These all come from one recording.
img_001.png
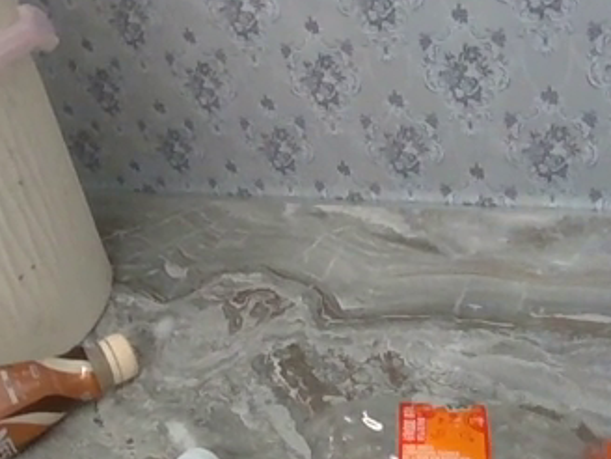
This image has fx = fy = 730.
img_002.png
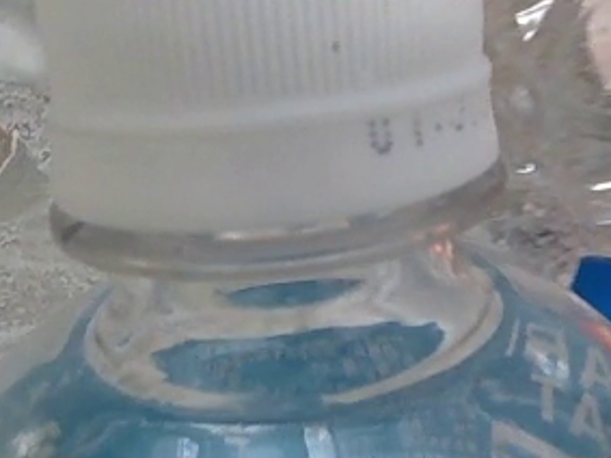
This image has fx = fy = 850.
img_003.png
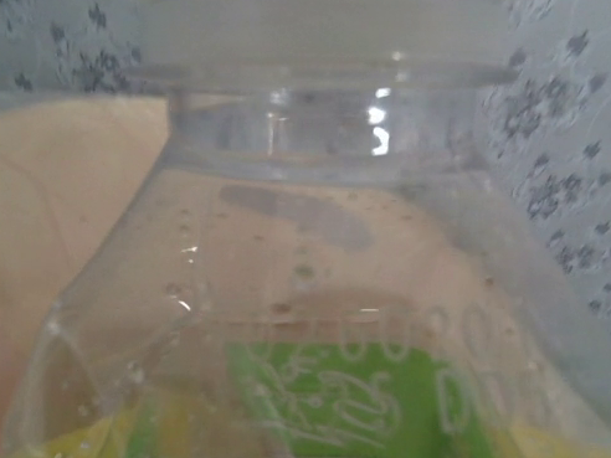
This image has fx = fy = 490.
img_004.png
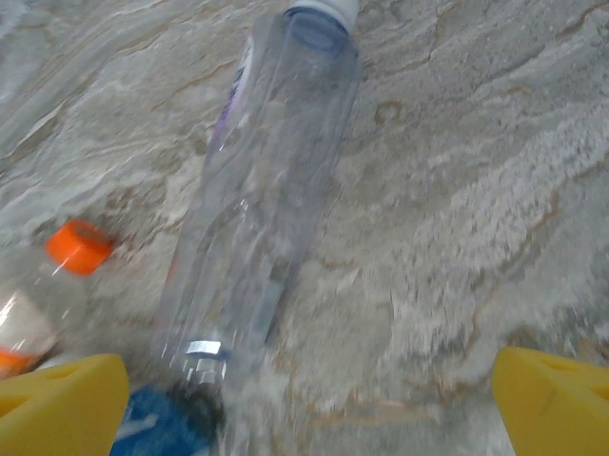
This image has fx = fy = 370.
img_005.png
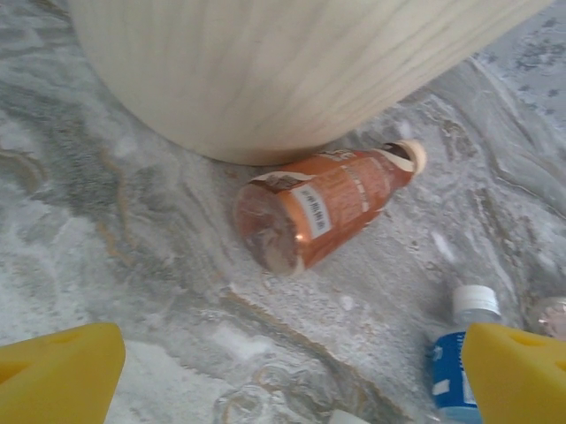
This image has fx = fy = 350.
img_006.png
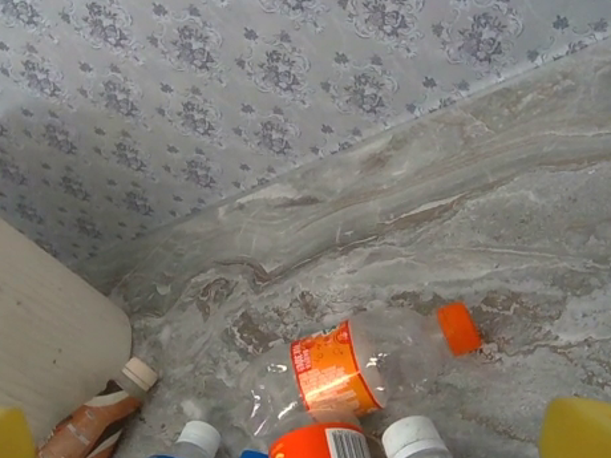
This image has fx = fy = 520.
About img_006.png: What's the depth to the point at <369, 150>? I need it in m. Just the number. 0.513
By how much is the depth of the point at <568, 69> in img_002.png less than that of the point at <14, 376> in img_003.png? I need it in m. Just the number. 0.080
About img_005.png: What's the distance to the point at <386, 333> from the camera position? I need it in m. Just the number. 0.253
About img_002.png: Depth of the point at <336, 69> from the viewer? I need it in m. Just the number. 0.066
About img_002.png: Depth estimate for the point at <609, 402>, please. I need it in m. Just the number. 0.073
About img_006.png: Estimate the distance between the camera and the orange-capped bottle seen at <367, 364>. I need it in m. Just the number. 0.310
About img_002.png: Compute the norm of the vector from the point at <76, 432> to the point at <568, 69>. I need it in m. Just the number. 0.127
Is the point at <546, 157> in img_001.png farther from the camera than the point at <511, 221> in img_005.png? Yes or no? yes
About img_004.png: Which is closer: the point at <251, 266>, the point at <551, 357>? point at <551, 357>
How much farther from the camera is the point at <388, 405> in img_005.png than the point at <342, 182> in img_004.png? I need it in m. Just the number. 0.049
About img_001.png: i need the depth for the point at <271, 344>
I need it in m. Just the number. 0.493
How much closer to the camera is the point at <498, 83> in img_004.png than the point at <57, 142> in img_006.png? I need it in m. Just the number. 0.447
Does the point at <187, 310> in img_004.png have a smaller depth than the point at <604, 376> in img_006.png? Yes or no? yes
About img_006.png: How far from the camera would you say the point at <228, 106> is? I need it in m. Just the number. 0.546
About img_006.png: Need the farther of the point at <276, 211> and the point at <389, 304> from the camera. point at <276, 211>
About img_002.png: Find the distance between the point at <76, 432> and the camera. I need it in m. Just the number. 0.069
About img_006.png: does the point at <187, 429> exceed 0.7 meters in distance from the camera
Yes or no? no
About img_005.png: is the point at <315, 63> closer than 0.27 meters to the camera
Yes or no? yes
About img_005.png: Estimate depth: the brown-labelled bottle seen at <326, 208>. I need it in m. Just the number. 0.183
